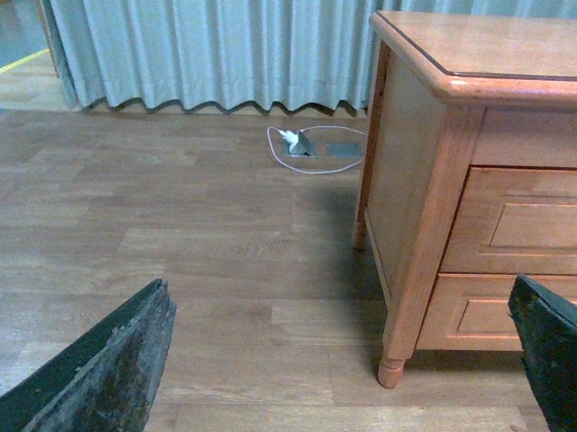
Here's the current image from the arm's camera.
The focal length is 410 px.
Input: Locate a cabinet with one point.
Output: (420, 198)
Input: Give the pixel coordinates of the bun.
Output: Can't see any bun
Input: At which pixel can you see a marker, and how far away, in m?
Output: Not found
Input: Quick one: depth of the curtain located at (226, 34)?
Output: ~1.544 m
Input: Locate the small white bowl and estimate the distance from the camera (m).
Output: Small white bowl not visible
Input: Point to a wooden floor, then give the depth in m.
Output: (175, 229), 1.044 m
